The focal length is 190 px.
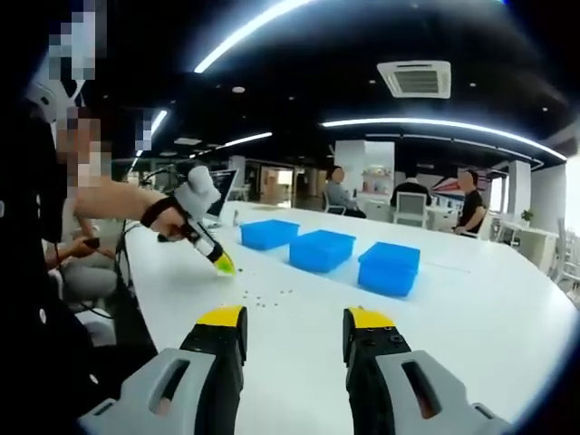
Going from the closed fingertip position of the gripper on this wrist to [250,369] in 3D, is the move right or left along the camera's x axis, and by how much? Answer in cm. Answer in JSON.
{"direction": "left", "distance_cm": 5.7}

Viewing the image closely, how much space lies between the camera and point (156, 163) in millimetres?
4313

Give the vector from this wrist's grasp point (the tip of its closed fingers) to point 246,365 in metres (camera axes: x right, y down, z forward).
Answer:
(-0.063, 0.102, 0.030)

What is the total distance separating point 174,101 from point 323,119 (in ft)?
10.299

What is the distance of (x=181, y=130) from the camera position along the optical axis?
13.419 ft

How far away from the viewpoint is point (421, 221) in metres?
2.227

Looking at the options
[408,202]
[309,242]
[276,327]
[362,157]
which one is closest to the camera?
[276,327]

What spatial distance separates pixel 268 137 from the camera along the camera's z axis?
14.647 ft

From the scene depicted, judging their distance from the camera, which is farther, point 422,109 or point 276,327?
point 422,109

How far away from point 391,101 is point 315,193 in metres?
2.709

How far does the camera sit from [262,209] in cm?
133.5

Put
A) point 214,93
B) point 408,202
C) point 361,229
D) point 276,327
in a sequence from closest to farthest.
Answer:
point 276,327 < point 361,229 < point 408,202 < point 214,93

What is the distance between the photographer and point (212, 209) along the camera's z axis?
807 mm

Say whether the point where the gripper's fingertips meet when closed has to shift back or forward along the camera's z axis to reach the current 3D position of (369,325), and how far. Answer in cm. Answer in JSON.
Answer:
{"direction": "back", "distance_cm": 4.2}

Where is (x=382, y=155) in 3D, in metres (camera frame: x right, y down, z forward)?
(1.935, -1.405, 3.699)

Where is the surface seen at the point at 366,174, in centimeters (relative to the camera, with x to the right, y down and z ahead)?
(158.7, -99.4, 391.5)

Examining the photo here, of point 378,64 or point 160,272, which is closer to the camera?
point 160,272

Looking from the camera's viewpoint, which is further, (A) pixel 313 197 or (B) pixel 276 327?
(A) pixel 313 197

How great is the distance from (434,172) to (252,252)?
5.137 metres

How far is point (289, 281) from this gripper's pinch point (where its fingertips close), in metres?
0.245

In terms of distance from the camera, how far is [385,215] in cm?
295.0

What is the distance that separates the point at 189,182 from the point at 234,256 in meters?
0.244

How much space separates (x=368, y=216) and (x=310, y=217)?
7.559ft

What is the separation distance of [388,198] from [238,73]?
141.09 inches

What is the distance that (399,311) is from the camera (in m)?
0.256

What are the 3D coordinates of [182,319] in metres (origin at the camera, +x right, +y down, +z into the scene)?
(-0.158, 0.141, 0.211)

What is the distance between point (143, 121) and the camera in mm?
2957
